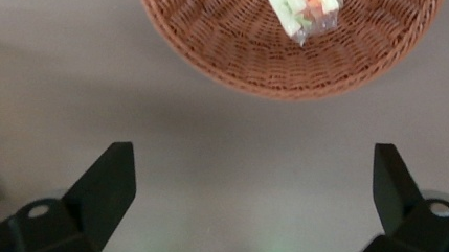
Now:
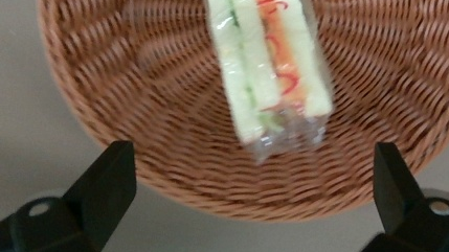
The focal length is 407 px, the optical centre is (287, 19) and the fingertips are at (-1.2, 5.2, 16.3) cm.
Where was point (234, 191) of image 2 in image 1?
[293, 82]
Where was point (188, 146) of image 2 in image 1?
[254, 59]
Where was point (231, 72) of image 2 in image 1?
out of view
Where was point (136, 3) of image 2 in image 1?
out of view
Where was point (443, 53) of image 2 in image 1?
out of view
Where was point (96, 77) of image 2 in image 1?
[183, 24]
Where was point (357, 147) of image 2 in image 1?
[372, 36]
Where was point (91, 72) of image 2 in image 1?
[178, 21]
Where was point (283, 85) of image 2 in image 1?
out of view
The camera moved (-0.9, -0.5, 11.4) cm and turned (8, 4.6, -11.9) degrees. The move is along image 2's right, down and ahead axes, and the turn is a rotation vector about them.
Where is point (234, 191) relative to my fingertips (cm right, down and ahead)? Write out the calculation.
Match in image 1: (293, 82)
Lens distortion: small
With the camera's turn undone = (293, 82) rotated by (-8, -4.6, 11.9) degrees = (240, 138)
Shift in y = 138 - 191 = -53 px
Pixels from centre = 138 - 19 = 119 px
Depth = (focal length × move down - pixels from centre × move ahead) / shift = (407 × (-0.5) - 119 × 11.4) / (-53) = (-203.5 - 1356.6) / (-53) = -1560.1 / (-53) = 29.4 cm
Right of the camera ≈ -3.8 cm
Down from the camera ≈ 12.6 cm
Offset = (right, down, depth) - fingertips = (-3.8, 12.6, 29.4) - (-1.2, 5.2, 16.3) = (-2.6, 7.4, 13.1) cm
Between the fingers? no
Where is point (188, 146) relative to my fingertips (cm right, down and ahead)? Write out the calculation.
Match in image 1: (254, 59)
Lens distortion: small
With the camera's turn undone = (254, 59) rotated by (-8, -4.6, 11.9) degrees = (206, 106)
Shift in y = 106 - 146 = -40 px
Pixels from centre = 106 - 19 = 87 px
Depth = (focal length × move down - pixels from centre × move ahead) / shift = (407 × (-0.5) - 87 × 11.4) / (-40) = (-203.5 - 991.8) / (-40) = -1195.3 / (-40) = 29.9 cm
Right of the camera = (x - centre x) × depth / focal length = (188 - 287) × 29.9 / 407 = -7.3 cm
Down from the camera = (y - centre y) × depth / focal length = (146 - 19) × 29.9 / 407 = 9.3 cm
Offset = (right, down, depth) - fingertips = (-7.3, 9.3, 29.9) - (-1.2, 5.2, 16.3) = (-6.1, 4.1, 13.6) cm
Between the fingers? no
